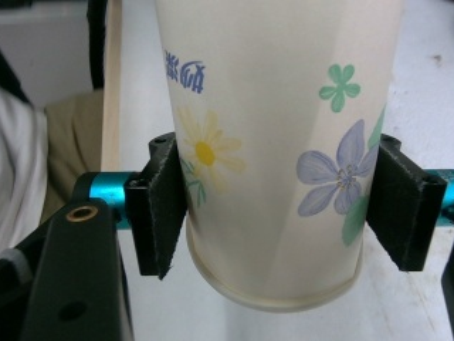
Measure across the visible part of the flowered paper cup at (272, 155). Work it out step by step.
Physical size ≈ 5.5 cm
Opposite edges: (179, 155), (376, 155)
Apparent size = 376 - 179 = 197 px
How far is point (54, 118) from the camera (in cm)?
33.5
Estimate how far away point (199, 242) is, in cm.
9.9
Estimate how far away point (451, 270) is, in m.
0.075
